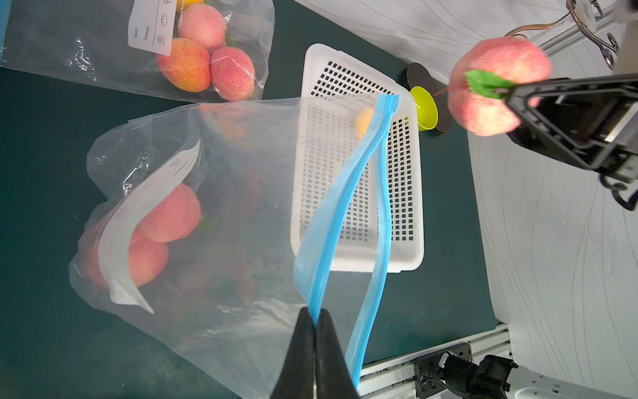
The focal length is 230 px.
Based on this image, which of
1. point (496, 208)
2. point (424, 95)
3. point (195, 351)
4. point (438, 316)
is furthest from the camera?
point (496, 208)

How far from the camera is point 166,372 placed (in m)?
0.302

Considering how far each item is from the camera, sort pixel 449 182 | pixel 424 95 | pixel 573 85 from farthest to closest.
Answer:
pixel 449 182 > pixel 424 95 > pixel 573 85

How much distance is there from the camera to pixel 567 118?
180 millimetres

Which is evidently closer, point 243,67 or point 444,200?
point 243,67

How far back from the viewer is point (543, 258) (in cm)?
63.4

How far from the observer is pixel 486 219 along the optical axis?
0.767 meters

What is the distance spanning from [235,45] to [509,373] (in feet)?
2.340

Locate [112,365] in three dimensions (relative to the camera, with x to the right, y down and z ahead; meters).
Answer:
(-0.250, 0.188, 0.278)

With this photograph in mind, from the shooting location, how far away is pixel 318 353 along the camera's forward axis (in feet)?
0.236

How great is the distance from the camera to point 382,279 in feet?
0.532

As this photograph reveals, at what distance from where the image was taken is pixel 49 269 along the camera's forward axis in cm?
26.2

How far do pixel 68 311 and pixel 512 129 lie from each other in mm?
496

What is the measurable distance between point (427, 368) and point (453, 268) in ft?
0.789

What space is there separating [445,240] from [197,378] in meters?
0.610

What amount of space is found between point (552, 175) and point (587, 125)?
0.638m

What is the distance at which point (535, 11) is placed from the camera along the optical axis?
21.67 inches

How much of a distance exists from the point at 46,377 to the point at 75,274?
3.99 inches

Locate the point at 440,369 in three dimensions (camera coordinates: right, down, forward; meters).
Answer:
(0.269, 0.353, 0.515)

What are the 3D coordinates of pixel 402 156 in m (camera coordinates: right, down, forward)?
(0.177, -0.087, 0.485)

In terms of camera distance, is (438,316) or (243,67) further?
(438,316)

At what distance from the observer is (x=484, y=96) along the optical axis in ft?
0.618

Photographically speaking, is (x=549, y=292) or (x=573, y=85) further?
(x=549, y=292)
